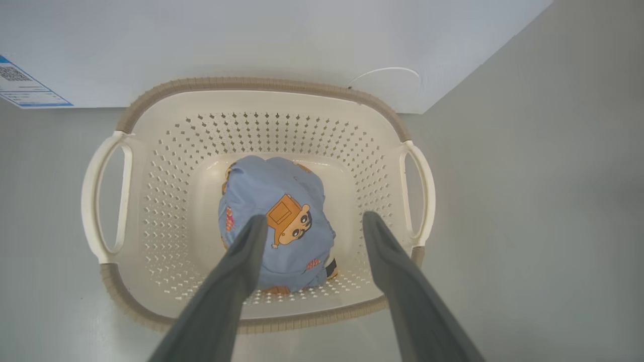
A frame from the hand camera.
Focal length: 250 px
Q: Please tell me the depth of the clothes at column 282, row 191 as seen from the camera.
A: About 24.9 centimetres.
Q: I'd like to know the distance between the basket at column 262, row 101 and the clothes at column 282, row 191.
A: About 10.5 centimetres.
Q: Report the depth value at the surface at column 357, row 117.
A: About 29.2 centimetres.
